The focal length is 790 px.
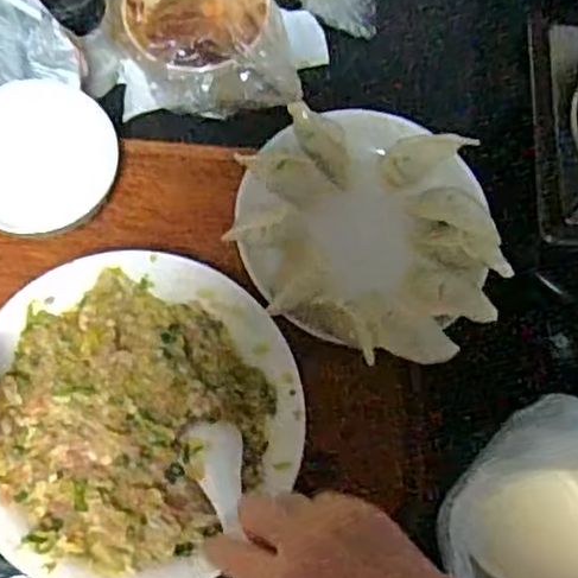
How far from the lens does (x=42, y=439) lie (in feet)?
1.55

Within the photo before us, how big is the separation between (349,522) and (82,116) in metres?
0.33

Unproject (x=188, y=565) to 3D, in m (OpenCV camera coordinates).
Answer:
(-0.058, 0.157, 0.453)

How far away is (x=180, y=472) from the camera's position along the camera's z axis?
1.600ft

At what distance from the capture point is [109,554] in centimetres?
44.5

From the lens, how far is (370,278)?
0.58 meters

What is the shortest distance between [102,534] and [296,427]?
0.13 m

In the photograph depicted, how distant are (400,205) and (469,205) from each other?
0.05 meters

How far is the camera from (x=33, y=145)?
1.726 ft

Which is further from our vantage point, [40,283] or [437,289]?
[437,289]

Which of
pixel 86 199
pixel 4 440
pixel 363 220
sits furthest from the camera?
pixel 363 220

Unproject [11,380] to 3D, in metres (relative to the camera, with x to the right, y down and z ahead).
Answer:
(-0.171, 0.056, 0.478)

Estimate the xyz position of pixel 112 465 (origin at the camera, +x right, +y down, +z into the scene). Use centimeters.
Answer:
(-10.8, 10.8, 48.0)

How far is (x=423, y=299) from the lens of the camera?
22.08 inches

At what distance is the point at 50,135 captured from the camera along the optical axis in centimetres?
52.8

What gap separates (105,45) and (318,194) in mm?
214

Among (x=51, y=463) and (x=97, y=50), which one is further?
(x=97, y=50)

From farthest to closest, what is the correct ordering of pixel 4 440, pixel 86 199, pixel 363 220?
pixel 363 220, pixel 86 199, pixel 4 440

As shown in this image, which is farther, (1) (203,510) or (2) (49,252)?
(2) (49,252)

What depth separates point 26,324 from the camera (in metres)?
0.48

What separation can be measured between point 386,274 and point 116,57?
0.28 meters

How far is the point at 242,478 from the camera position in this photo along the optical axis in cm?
48.2

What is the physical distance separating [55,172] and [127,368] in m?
0.15
